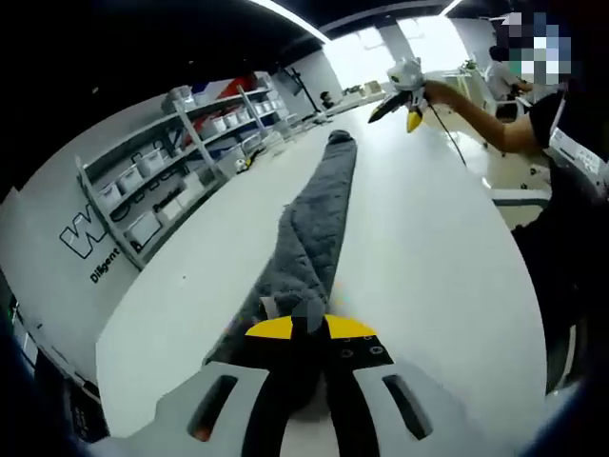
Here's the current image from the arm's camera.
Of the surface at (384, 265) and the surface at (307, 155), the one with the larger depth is the surface at (307, 155).
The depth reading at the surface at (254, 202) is 58.9 centimeters.
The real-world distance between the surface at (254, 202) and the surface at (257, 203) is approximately 2.7 centimeters.
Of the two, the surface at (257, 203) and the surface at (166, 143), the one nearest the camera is the surface at (257, 203).
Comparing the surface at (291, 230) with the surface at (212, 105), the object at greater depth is the surface at (212, 105).
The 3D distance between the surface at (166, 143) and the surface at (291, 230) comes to 318.5 centimeters.
